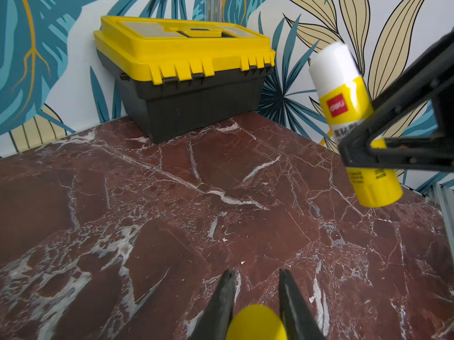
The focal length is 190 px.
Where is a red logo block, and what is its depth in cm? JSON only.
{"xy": [336, 104], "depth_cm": 10.9}
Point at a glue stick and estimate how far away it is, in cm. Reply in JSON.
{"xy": [336, 77], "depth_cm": 10.6}
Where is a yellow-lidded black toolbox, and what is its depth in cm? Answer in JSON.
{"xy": [189, 70], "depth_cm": 33.8}
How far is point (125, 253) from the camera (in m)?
0.248
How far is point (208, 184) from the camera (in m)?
0.355
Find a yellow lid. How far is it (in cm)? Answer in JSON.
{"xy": [157, 48], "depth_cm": 29.8}
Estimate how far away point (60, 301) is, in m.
0.204
